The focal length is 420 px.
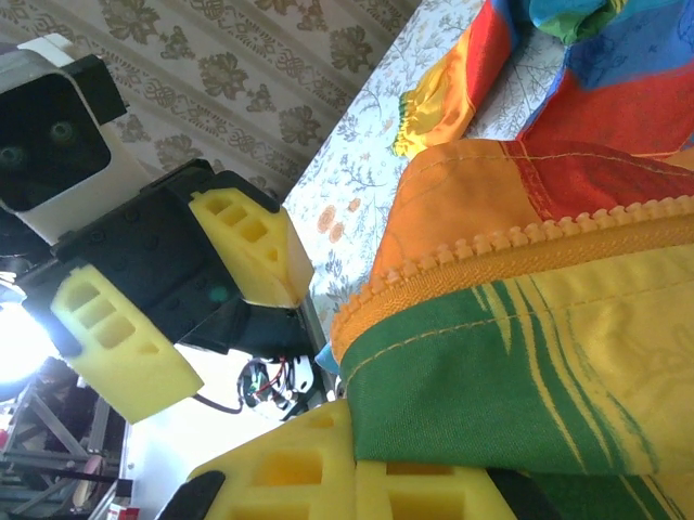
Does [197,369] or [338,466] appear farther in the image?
[197,369]

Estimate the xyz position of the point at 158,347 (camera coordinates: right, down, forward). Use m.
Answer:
(-0.059, 0.027, 0.129)

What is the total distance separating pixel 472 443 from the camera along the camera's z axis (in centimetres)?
6.1

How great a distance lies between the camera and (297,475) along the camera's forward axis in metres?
0.073

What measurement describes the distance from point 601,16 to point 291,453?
364 millimetres

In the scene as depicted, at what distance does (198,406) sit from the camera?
63.4 centimetres

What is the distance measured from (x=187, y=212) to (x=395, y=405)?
0.150 metres

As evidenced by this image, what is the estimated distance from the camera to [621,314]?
0.065m

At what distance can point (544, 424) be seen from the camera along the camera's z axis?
0.198ft

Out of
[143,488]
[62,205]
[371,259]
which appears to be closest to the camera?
[62,205]

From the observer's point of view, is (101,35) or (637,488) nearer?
(637,488)

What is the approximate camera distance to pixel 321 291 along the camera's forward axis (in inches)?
19.13

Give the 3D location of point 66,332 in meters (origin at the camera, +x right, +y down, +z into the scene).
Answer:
(-0.092, 0.023, 0.135)

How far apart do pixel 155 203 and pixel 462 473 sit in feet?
0.550

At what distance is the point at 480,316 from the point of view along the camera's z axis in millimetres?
69

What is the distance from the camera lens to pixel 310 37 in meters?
0.621

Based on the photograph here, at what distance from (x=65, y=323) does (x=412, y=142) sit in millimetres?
359

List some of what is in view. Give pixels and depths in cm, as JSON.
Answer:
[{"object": "orange zipper teeth", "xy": [510, 244], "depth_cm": 7.3}]
